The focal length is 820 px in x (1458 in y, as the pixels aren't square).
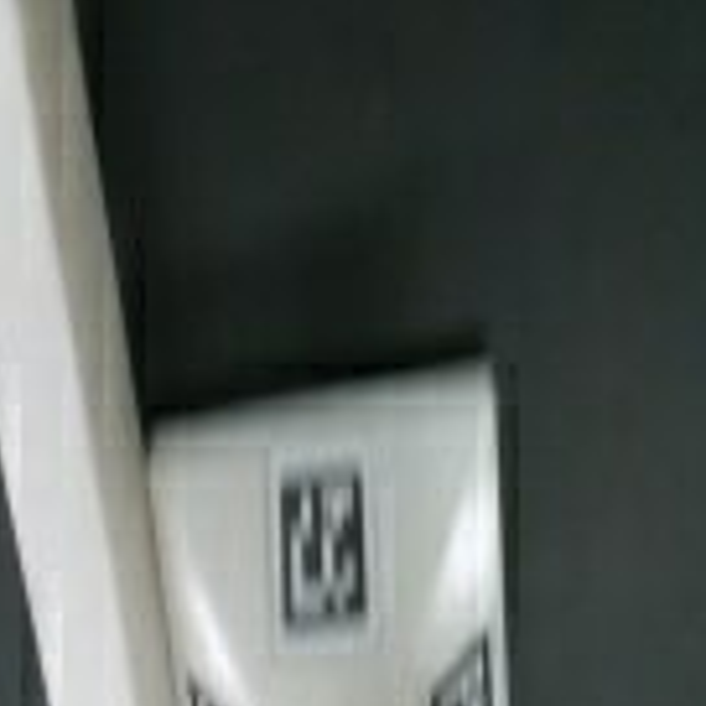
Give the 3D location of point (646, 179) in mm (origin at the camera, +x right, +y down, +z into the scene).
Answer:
(68, -23, 194)

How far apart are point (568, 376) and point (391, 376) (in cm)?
4.3

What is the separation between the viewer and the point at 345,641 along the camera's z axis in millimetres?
194

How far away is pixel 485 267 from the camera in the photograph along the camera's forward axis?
0.199m

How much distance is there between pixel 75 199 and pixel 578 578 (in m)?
0.137

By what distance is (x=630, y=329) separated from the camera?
20.2cm

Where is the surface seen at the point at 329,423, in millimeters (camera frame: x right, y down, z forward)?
(-6, 10, 202)

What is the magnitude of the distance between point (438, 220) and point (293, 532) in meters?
0.055

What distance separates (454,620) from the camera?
20.1 centimetres

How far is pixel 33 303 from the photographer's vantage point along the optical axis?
171 mm

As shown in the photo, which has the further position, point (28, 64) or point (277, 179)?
point (277, 179)

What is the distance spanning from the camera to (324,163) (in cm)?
19.4

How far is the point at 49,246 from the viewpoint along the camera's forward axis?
16.8 cm

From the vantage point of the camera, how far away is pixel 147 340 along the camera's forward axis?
20.4 cm

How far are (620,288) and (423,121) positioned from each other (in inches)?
2.09

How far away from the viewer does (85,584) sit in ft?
0.609

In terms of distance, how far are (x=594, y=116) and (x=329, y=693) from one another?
0.097 m

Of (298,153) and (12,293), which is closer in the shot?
(12,293)

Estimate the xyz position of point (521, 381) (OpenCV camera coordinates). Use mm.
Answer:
(42, 4, 205)

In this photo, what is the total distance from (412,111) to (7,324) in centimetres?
9.4

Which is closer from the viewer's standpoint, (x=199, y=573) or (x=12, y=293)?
(x=12, y=293)
